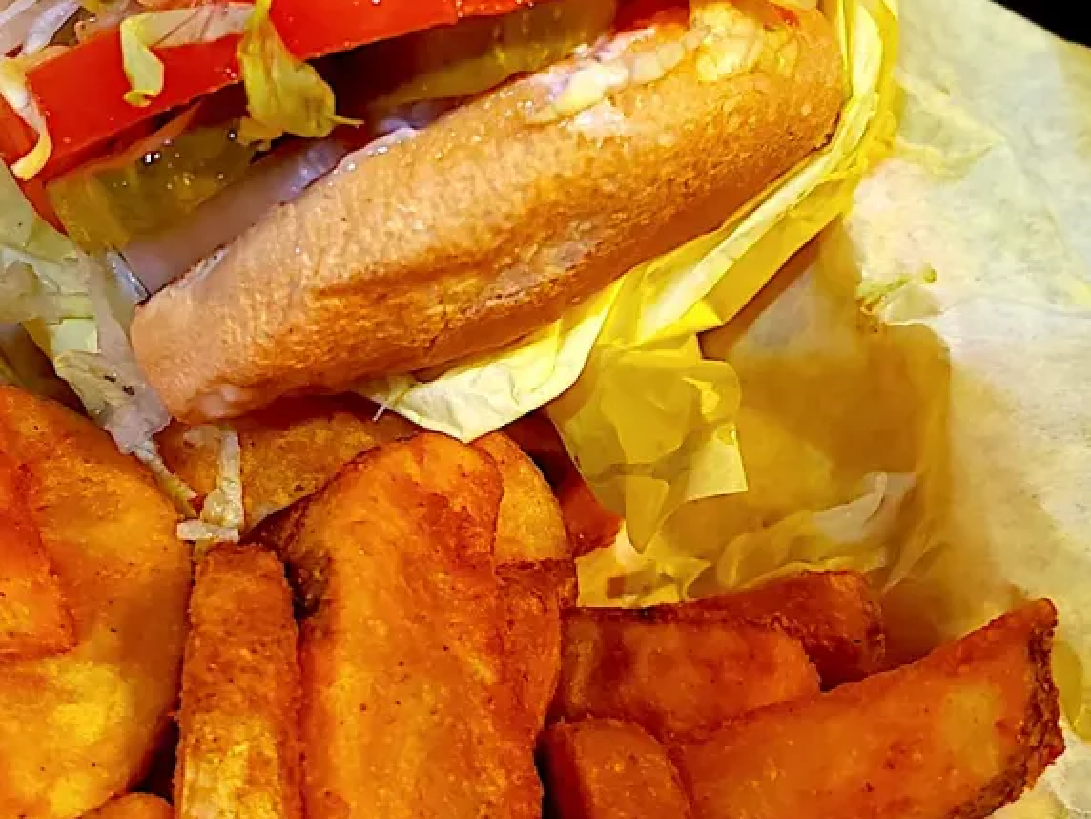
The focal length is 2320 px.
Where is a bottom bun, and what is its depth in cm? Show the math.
Location: (498, 212)
Edges: (145, 373), (834, 50)
Size in the image = √((834 − 145)² + (373 − 50)²) = 761 px
Real size ≈ 9.7 cm
Depth = focal length × real size ÷ size in the image = 2320 × 9.7 ÷ 761 = 29.6 cm
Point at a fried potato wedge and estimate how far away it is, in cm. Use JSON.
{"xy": [430, 762], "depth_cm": 25.5}
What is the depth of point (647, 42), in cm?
29.7
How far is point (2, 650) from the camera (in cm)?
26.1
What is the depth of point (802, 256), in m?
0.355
